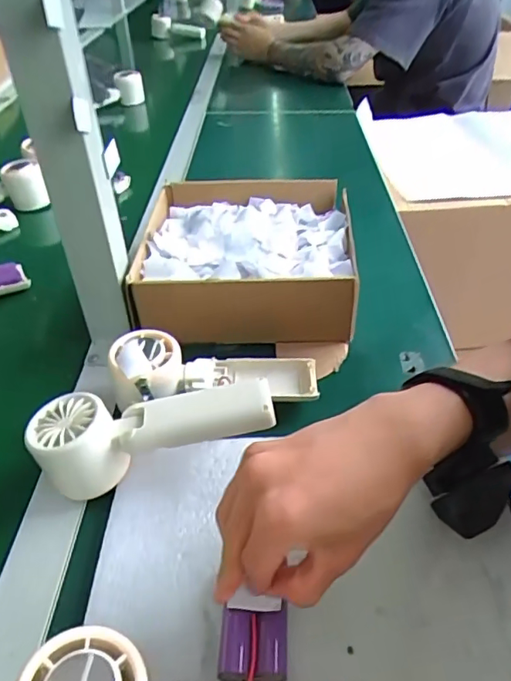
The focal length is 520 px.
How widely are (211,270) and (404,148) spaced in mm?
904

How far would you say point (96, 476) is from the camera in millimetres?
354

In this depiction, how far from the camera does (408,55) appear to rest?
1.187 meters

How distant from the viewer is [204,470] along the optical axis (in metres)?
0.374

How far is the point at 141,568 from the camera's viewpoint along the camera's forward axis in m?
0.320

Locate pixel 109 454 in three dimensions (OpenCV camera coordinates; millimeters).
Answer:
(-99, 77, 354)

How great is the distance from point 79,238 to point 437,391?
0.978 ft

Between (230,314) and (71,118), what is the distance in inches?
7.82

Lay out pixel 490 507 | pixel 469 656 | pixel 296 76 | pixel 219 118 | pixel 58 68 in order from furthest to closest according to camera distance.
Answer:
pixel 296 76 > pixel 219 118 > pixel 58 68 > pixel 490 507 > pixel 469 656

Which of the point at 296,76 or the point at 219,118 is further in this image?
the point at 296,76

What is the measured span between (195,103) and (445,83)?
601mm

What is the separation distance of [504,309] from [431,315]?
589 millimetres

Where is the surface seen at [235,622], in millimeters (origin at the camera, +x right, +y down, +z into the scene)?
(-11, 153, 283)

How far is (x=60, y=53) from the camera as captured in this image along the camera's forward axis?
0.332 m

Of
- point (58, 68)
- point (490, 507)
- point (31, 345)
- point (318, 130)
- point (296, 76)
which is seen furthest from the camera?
point (296, 76)

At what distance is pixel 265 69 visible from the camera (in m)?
1.241

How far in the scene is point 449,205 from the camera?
87.8 centimetres

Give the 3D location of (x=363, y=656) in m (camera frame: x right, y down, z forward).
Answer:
(0.059, 0.171, 0.283)

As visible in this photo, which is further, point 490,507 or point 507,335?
point 507,335

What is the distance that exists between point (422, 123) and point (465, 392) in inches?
42.08

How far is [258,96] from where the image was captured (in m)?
1.284

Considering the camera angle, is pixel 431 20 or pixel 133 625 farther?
pixel 431 20

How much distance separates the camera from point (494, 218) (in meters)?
0.908
